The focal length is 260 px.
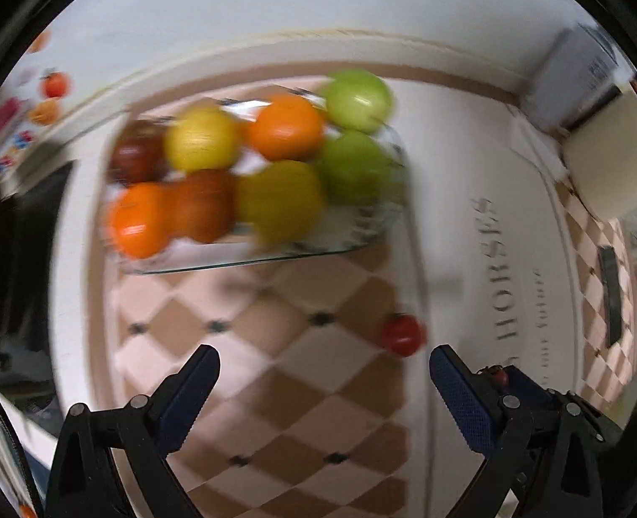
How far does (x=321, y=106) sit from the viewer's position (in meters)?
0.179

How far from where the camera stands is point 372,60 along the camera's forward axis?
0.259m

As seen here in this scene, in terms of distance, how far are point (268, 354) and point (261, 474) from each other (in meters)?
0.113

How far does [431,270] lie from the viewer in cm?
20.1

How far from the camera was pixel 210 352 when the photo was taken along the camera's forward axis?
3.75 inches

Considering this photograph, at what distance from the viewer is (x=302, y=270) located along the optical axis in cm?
19.9

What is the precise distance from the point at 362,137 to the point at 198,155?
0.391 feet

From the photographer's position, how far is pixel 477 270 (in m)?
0.202

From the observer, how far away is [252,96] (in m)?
0.243

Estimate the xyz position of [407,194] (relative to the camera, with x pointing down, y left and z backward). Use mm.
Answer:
(-59, -80, -217)

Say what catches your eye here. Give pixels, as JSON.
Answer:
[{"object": "black phone", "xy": [611, 292]}, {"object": "cream utensil holder", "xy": [606, 153]}, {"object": "glass fruit plate", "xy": [279, 255]}]

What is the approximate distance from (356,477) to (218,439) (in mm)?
122

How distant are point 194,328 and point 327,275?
116 millimetres

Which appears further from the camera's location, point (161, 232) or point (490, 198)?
point (490, 198)

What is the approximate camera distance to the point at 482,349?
186mm

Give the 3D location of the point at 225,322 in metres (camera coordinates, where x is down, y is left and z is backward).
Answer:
(0.050, 0.074, -0.189)

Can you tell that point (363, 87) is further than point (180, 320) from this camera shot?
No

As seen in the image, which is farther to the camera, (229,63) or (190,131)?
(229,63)
